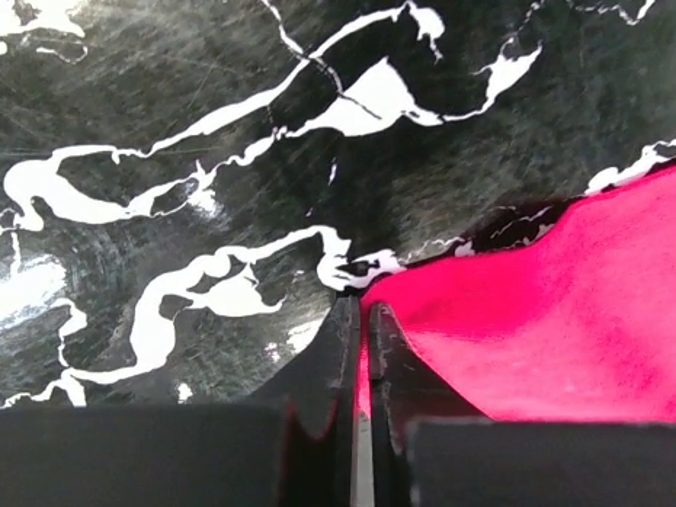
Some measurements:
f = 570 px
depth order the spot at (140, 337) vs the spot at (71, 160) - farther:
spot at (140, 337)
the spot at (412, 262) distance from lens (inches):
6
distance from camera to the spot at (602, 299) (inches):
6
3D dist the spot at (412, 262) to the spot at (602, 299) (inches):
2
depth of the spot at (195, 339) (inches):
6
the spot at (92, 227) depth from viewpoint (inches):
5
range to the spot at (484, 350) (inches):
6
